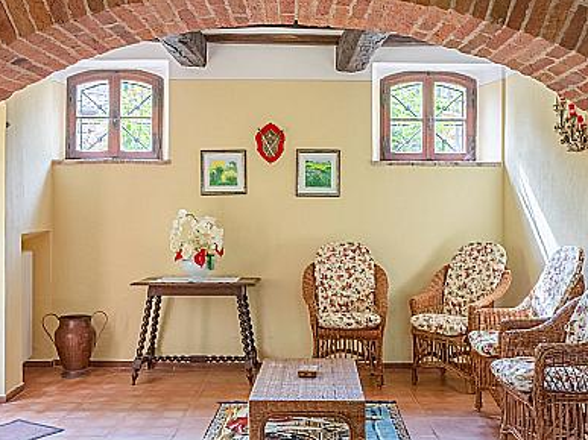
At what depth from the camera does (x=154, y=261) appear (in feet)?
25.7

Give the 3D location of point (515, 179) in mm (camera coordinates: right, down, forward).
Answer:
(1869, -339, 7440)

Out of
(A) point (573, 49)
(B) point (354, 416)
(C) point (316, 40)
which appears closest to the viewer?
(A) point (573, 49)

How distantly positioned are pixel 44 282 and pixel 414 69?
381 cm

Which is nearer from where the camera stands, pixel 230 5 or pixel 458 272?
pixel 230 5

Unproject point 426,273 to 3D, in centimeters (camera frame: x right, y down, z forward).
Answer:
(117, 48, 781)

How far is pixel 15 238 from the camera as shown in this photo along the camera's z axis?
659 cm

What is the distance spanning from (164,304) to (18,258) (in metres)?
1.57

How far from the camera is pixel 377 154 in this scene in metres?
7.88

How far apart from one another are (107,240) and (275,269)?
5.01 feet

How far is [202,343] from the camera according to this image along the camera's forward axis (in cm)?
782

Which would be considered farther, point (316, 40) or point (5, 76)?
point (316, 40)

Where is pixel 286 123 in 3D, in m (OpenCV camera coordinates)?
(-0.07, -0.85, 7.81)

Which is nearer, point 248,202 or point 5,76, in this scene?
point 5,76

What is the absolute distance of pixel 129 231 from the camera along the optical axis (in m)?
7.85

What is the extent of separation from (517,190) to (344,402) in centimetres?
352

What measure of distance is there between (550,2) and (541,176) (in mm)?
3820

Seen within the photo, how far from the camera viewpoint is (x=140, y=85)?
7938 mm

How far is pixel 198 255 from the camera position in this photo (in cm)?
738

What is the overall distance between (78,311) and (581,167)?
446 centimetres

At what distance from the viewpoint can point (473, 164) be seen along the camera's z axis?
25.6 ft

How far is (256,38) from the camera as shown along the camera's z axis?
23.8 feet

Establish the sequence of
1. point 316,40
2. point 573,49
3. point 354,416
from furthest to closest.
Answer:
point 316,40
point 354,416
point 573,49
